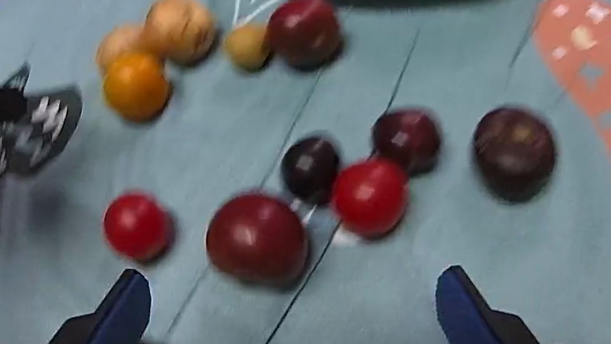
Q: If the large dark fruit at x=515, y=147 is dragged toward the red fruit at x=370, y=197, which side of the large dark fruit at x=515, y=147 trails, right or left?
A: right
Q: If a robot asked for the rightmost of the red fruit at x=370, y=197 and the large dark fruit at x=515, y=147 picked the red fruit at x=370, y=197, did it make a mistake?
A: yes
